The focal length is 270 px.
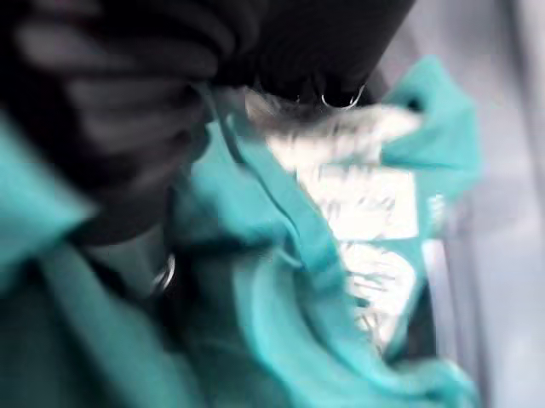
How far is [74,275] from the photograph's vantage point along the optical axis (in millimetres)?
69

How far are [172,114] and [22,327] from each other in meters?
0.060

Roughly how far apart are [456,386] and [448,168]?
0.094m

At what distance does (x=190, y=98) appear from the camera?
69 mm

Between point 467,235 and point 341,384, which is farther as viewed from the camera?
point 467,235

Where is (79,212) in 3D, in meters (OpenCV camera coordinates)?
(-0.042, -0.001, 0.063)

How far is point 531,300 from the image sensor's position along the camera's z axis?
6.28 inches

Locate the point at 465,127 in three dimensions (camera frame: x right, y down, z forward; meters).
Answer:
(0.106, -0.046, 0.139)

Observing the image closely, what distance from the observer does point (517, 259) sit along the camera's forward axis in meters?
0.164

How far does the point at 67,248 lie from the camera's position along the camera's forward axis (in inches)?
2.55

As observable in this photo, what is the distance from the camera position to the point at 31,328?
0.202 ft

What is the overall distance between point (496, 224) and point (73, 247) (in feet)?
0.702

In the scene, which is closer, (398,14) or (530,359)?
(398,14)

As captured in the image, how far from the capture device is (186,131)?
0.242ft

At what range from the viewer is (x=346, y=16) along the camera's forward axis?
0.263ft

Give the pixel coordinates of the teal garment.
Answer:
(281, 281)

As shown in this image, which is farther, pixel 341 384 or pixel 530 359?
pixel 530 359

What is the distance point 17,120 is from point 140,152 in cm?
2.7
